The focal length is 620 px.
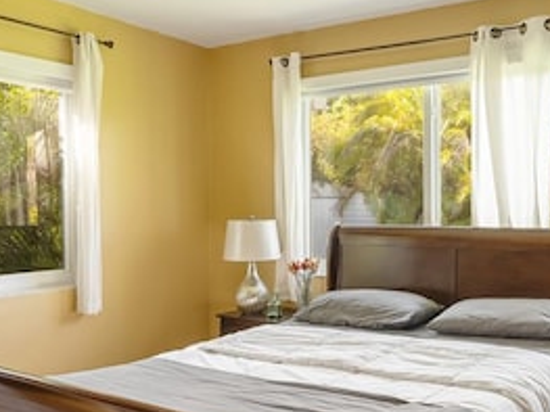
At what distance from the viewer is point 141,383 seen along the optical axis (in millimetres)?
2181

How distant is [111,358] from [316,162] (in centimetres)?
188

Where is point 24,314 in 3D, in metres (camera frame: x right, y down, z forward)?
(-1.39, 0.62, 3.74)

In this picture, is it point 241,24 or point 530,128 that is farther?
point 241,24

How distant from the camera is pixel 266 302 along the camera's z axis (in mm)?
4131

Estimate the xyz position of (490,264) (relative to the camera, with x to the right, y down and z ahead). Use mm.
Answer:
(1164, 315, 3192)

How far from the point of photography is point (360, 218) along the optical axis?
13.5 feet

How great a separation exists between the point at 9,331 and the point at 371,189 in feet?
7.50

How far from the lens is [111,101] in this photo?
4.19m

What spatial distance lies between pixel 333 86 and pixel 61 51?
168 cm

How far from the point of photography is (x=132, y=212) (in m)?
4.33

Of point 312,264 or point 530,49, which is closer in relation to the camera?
point 530,49

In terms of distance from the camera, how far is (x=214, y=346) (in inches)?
107

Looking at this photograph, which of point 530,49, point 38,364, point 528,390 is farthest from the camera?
point 38,364

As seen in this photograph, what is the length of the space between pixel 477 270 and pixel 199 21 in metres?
2.45

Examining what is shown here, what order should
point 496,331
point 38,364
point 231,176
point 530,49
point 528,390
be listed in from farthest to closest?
point 231,176 > point 38,364 > point 530,49 > point 496,331 > point 528,390

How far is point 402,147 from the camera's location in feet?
12.9

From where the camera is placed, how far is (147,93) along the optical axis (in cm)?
443

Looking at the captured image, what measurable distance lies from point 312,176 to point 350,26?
106 cm

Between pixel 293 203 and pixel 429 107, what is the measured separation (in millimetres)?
1120

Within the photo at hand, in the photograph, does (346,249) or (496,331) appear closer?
(496,331)

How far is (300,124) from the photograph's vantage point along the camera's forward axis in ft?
14.1

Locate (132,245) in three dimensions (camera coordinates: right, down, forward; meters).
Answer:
(-0.92, 0.27, 4.33)
